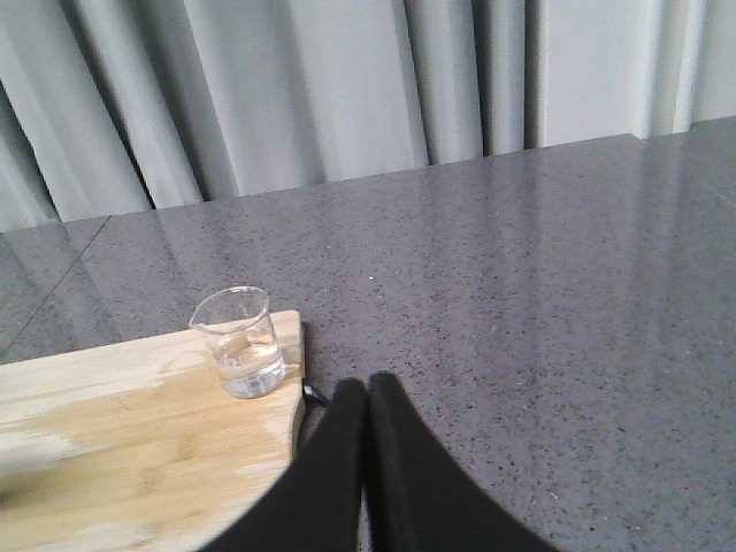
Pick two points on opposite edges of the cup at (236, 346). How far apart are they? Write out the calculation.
Physical span ≈ 7.4 cm
Opposite edges: (223, 289), (249, 397)
Span in pixels = √((249 - 223)² + (397 - 289)²) = 111 px
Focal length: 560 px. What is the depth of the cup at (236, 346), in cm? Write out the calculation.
Depth = focal length · physical span / span in pixels = 560 · 7.4 / 111 = 37.3 cm
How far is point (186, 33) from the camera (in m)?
0.647
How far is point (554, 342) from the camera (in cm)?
40.8
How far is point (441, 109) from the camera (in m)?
0.700
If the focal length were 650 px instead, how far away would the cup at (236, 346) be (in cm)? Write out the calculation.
Depth = focal length · physical span / span in pixels = 650 · 7.4 / 111 = 43.3 cm
